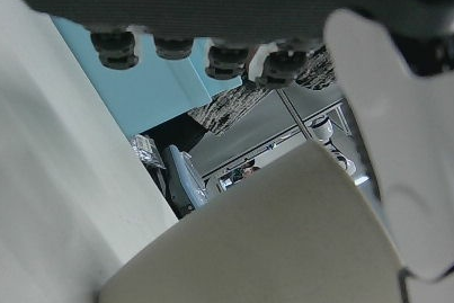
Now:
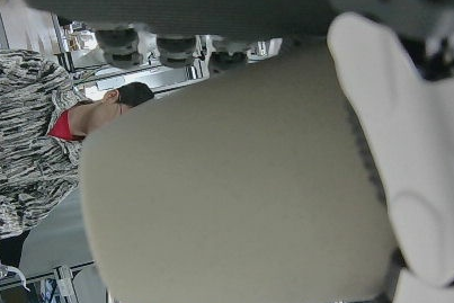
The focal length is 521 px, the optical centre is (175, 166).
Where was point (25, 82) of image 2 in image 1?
hidden
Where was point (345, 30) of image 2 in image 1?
on the gripper
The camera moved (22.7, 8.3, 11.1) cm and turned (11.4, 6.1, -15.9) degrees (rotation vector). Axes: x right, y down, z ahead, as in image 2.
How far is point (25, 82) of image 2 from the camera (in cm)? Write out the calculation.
Same point in image 1: hidden, so can't triangulate
Depth by eye ≈ 152.8 cm
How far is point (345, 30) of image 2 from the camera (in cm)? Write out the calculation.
Same point in image 1: it moves with the camera, so can't triangulate
Depth by eye ≈ 7.6 cm
